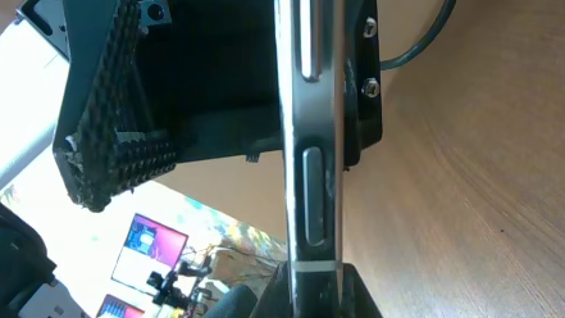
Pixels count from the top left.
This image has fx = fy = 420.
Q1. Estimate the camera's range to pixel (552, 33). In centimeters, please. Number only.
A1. 38.2

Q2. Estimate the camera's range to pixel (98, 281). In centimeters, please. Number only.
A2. 259.9

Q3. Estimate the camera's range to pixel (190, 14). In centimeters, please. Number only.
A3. 15.0

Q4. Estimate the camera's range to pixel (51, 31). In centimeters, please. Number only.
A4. 22.5

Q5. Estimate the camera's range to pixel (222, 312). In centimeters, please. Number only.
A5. 184.6

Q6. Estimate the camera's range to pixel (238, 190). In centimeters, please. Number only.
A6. 95.6

